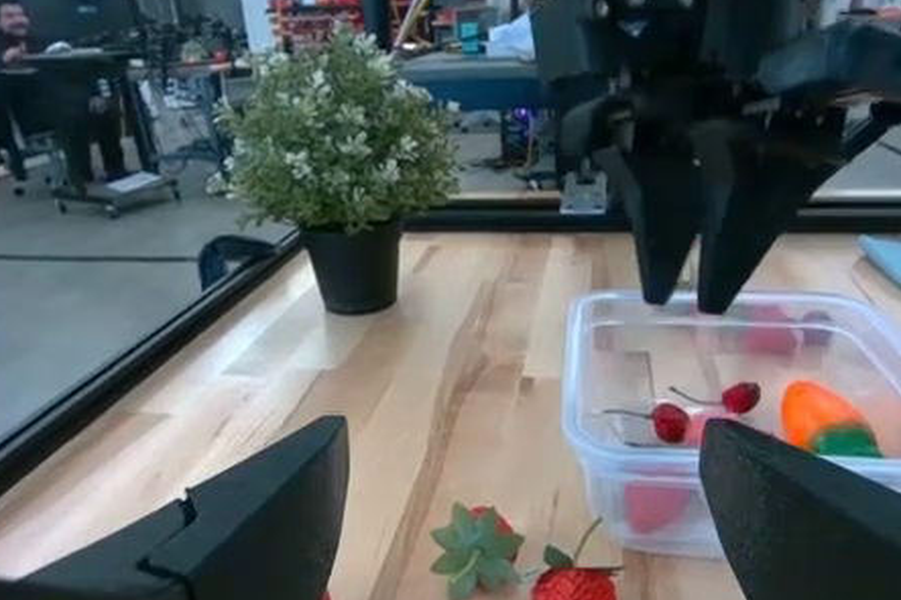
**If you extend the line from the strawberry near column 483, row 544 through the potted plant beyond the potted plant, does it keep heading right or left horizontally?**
Left

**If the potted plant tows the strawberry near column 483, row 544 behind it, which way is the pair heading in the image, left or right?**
Left

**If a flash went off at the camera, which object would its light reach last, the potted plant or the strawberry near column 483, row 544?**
The potted plant

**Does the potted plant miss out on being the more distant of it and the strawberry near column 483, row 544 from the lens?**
No

